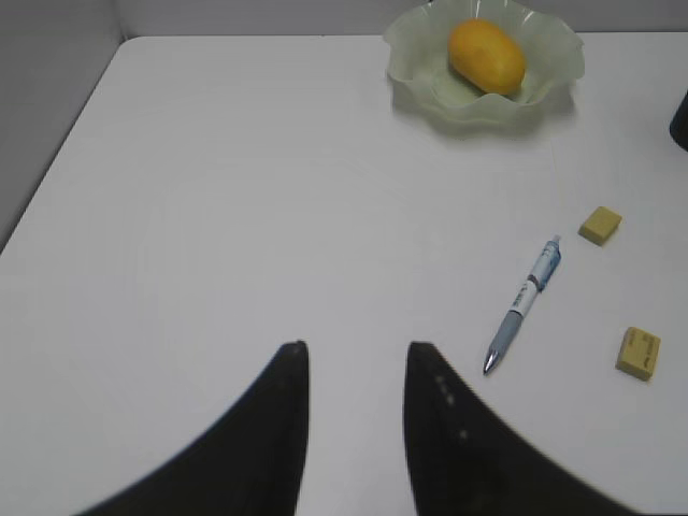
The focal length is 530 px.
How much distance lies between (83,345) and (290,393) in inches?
14.27

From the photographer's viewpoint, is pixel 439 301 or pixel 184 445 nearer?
pixel 184 445

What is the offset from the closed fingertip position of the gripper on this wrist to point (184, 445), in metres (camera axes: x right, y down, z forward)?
(-0.107, 0.104, 0.229)

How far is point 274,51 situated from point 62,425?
1.601 feet

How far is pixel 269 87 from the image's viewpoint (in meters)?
0.62

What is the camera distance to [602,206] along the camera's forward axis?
0.47m

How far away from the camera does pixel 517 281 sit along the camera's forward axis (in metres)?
0.43

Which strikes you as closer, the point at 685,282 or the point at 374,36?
the point at 685,282

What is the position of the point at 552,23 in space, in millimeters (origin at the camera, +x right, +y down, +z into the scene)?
(232, -241, 597)

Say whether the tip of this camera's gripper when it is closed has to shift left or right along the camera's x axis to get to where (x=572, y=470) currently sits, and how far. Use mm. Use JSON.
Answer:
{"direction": "right", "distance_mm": 141}

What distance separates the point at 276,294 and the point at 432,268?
13.0cm

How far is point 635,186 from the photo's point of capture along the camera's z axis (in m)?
0.50

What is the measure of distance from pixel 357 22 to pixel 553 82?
26.7 cm

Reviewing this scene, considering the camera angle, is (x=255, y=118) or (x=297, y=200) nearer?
(x=297, y=200)

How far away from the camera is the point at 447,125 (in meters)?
0.57

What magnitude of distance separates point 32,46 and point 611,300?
22.26 inches

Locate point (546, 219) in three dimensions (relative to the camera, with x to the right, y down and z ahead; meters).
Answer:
(0.180, -0.017, 0.473)

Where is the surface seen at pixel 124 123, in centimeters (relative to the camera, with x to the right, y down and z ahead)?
(-23.9, -12.6, 57.8)

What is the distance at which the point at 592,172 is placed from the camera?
513mm

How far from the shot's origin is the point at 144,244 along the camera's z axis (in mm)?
464

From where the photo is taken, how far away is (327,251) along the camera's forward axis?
0.46 meters

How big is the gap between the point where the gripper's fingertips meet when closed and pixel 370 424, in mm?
254

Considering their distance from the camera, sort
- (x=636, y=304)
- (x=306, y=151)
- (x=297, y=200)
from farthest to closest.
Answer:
(x=306, y=151), (x=297, y=200), (x=636, y=304)

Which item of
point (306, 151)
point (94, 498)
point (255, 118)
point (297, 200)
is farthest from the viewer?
point (255, 118)

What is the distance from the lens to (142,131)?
0.57 m

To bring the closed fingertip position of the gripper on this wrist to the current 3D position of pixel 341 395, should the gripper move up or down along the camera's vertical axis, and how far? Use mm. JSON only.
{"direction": "down", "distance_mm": 77}

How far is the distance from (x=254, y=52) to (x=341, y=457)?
0.51 meters
